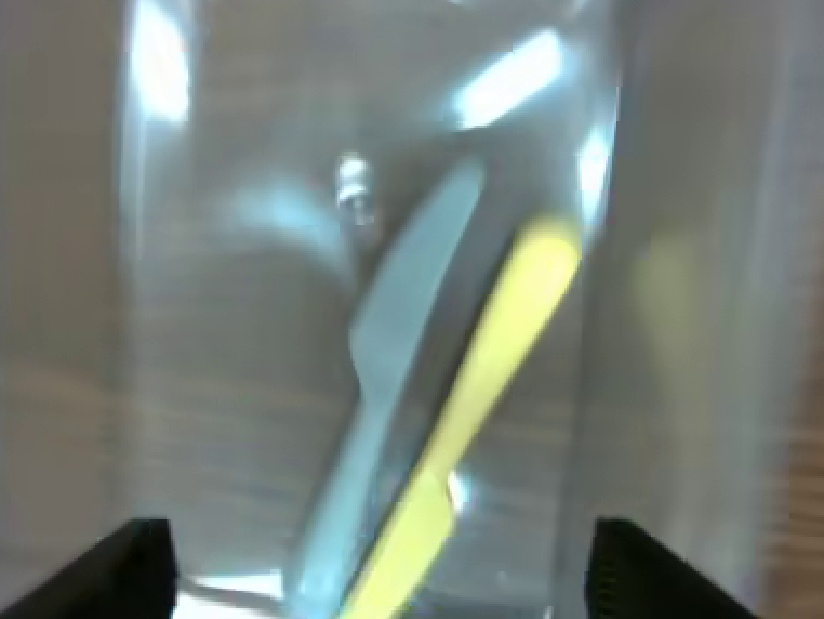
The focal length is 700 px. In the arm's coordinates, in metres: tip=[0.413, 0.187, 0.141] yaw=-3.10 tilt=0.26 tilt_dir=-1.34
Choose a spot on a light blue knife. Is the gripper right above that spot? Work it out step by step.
Light blue knife: pixel (386, 358)
Going straight down, the gripper lands at: (390, 329)
Gap right in the image ≈ -0.001 m
Gap up in the image ≈ -0.011 m
Image right, in the arm's axes = (cos(yaw), sin(yaw)) = (cos(-3.10), sin(-3.10)) = (-0.999, -0.042)
Image up, in the arm's axes = (-sin(yaw), cos(yaw)) = (0.042, -0.999)
Move = gap right × image right + gap up × image up = -0.001 × (-0.999, -0.042) + (-0.011) × (0.042, -0.999) = (0.001, 0.011) m
Goal = tip + move = (0.413, 0.187) + (0.001, 0.011) = (0.414, 0.198) m
Distance to move = √(0.001² + 0.011²) = 0.011 m
Lined up (within 0.02 m)? 0.011 < 0.02, so yes
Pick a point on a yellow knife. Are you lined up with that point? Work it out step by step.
Yellow knife: pixel (476, 401)
Going straight down, the gripper lands at: (390, 329)
Gap right in the image ≈ 0.030 m
Gap up in the image ≈ -0.025 m
Image right, in the arm's axes = (cos(yaw), sin(yaw)) = (cos(-3.10), sin(-3.10)) = (-0.999, -0.042)
Image up, in the arm's axes = (-sin(yaw), cos(yaw)) = (0.042, -0.999)
Move = gap right × image right + gap up × image up = 0.030 × (-0.999, -0.042) + (-0.025) × (0.042, -0.999) = (-0.031, 0.024) m
Goal = tip + move = (0.413, 0.187) + (-0.031, 0.024) = (0.382, 0.211) m
Distance to move = √((-0.031)² + 0.024²) = 0.039 m
Lined up (within 0.02 m)? 0.039 ≥ 0.02, so no
